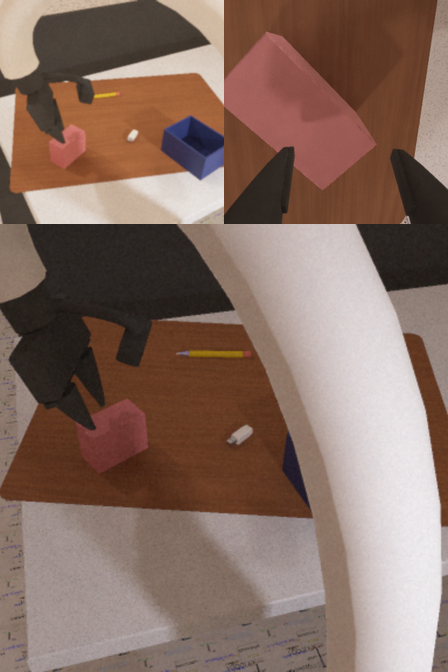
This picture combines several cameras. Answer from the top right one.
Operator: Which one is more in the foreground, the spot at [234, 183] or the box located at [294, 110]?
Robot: The box located at [294, 110] is nearer the lens.
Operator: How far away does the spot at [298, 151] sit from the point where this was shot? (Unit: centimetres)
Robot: Depth: 11.3 centimetres.
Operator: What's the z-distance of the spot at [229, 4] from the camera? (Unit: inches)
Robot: 5.7 inches, roughly.
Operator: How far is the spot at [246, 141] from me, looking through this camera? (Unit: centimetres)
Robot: Roughly 17.1 centimetres.
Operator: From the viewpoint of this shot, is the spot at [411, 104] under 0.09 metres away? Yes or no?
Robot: No.
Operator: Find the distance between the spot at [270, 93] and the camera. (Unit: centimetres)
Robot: Depth: 10.4 centimetres.
